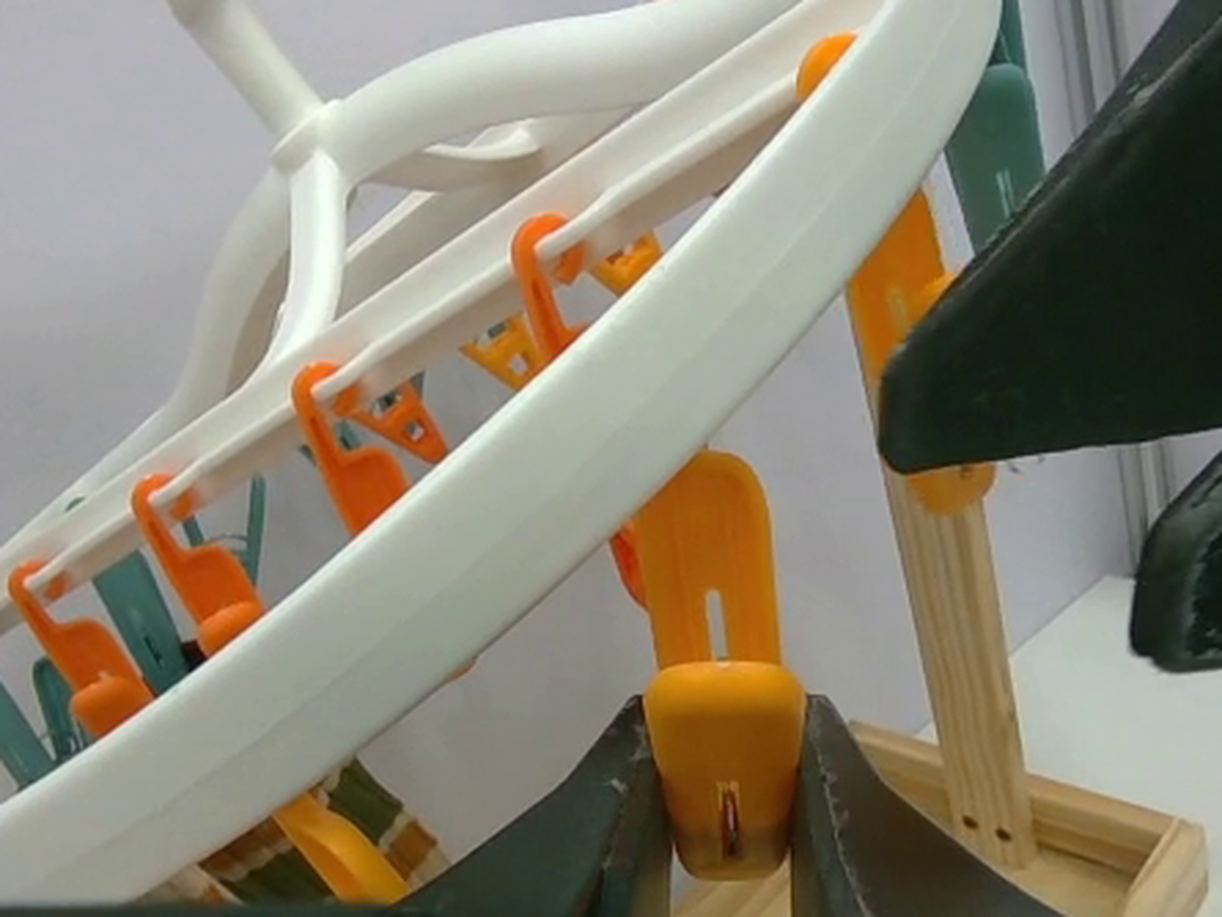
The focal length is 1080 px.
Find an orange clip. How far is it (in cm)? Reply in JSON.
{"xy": [723, 715], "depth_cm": 12.2}
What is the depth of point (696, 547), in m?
0.124
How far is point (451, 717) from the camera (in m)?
0.547
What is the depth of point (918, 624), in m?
0.581
